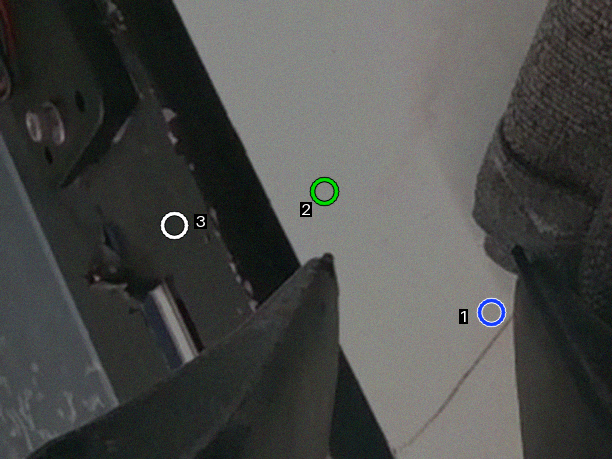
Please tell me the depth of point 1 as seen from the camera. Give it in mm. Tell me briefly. Depth: 163mm.
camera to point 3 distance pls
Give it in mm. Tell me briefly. 252mm from the camera.
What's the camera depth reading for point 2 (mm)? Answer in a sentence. Its depth is about 195mm.
